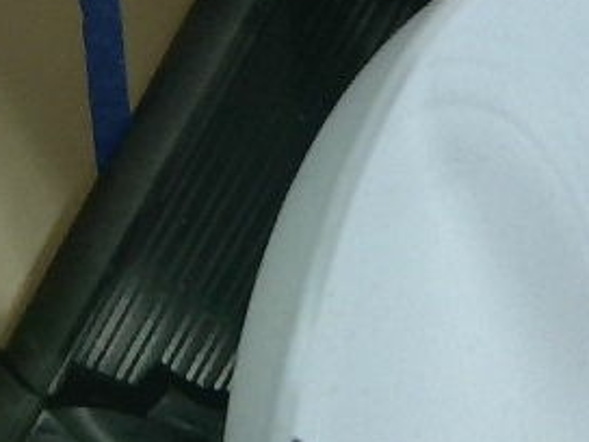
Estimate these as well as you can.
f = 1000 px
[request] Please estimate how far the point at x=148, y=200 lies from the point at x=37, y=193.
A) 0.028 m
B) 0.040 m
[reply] A
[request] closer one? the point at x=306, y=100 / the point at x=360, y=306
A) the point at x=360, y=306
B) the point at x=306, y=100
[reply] A
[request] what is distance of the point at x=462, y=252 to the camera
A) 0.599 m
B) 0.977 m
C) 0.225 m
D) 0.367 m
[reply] C
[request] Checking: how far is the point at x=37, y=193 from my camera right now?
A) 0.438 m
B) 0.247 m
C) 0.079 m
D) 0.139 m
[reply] B
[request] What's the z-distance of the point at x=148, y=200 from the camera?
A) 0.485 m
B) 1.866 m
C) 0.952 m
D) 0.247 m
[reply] D
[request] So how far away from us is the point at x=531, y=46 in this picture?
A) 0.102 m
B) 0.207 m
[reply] B
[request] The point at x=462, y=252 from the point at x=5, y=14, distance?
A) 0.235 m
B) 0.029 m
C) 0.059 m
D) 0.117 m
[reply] D
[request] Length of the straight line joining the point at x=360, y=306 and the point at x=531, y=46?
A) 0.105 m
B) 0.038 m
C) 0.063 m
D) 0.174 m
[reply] C
